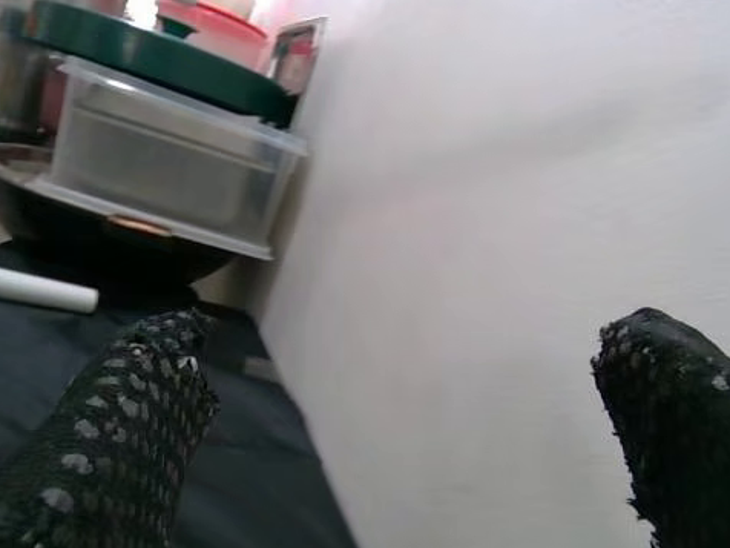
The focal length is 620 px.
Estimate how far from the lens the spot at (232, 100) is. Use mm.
It's 725 mm away.
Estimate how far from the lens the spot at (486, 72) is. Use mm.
It's 448 mm away.
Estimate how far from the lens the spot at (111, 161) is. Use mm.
It's 691 mm away.
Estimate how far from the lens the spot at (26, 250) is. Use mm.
It's 736 mm away.
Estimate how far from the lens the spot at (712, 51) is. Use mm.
It's 286 mm away.
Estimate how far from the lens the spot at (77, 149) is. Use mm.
It's 679 mm away.
